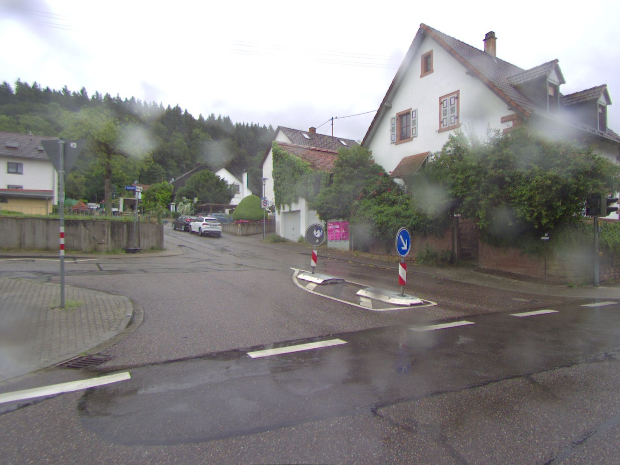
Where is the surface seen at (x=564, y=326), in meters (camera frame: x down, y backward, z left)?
(3.03, -13.10, -8.47)

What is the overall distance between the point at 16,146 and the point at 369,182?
164 ft

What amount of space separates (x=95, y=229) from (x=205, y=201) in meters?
31.5

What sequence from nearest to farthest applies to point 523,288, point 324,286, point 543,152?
point 324,286 → point 523,288 → point 543,152

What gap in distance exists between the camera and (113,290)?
809cm

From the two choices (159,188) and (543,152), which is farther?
(159,188)

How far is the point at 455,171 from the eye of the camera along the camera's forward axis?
1402 cm

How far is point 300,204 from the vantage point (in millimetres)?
25923

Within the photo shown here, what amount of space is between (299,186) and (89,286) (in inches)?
718

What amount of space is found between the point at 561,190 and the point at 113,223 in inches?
670

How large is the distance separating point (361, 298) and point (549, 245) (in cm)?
825

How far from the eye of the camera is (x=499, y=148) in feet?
42.9

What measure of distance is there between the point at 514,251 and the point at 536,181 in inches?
126

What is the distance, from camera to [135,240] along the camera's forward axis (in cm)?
1769

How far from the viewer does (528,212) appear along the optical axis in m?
12.3

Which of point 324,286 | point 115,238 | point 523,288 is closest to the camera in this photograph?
point 324,286

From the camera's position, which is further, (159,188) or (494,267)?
(159,188)

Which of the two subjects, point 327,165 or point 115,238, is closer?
point 115,238

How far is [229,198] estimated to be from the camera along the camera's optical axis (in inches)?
2286

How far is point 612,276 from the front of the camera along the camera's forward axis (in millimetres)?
15075

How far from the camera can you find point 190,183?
52.9 m

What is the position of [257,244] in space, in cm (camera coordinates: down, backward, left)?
(69, -2353, 328)

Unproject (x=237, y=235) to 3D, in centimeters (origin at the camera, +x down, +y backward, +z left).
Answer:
(25, -2929, 562)
